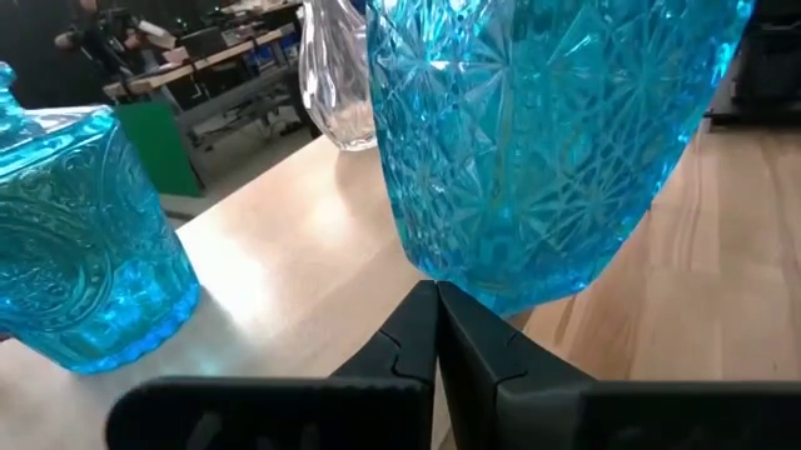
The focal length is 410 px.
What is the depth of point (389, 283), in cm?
14.5
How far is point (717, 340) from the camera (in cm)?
25.0
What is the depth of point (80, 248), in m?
0.12
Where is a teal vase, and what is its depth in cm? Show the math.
Location: (98, 280)
Opposite edges: (98, 106), (98, 370)
Apparent span = 370 - 106 = 264 px
Actual span ≈ 8.9 cm
Distance from the camera = focal length × actual span / apparent span = 410 × 8.9 / 264 = 13.8 cm
